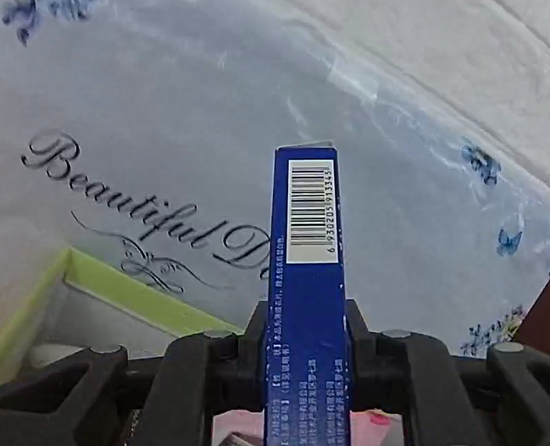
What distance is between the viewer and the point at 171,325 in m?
0.28

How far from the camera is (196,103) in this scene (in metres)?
0.26

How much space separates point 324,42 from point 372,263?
0.13 m

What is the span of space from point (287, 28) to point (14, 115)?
15.5cm

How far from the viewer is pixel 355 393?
10.3cm

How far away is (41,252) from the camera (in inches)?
10.80

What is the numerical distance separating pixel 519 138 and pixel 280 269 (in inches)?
10.09

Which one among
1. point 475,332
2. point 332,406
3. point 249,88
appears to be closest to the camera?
point 332,406

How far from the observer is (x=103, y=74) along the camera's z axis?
248mm

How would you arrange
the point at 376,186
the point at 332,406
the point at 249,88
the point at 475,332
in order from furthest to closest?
the point at 475,332 → the point at 376,186 → the point at 249,88 → the point at 332,406

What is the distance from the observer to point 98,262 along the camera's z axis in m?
0.27

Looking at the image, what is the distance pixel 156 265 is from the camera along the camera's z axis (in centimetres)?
28.2

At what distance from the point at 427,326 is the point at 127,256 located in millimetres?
187

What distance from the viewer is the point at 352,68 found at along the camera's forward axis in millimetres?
268

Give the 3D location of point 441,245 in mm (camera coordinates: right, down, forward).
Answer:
(99, 14, 296)

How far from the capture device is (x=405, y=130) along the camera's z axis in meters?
0.27

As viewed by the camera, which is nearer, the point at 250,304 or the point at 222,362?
the point at 222,362

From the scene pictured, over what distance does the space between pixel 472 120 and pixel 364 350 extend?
0.24 metres

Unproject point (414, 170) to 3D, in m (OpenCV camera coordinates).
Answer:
(0.078, -0.029, 0.281)

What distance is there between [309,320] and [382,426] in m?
0.23

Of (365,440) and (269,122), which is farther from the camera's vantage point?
(365,440)

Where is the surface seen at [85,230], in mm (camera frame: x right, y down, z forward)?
(-106, 5, 272)
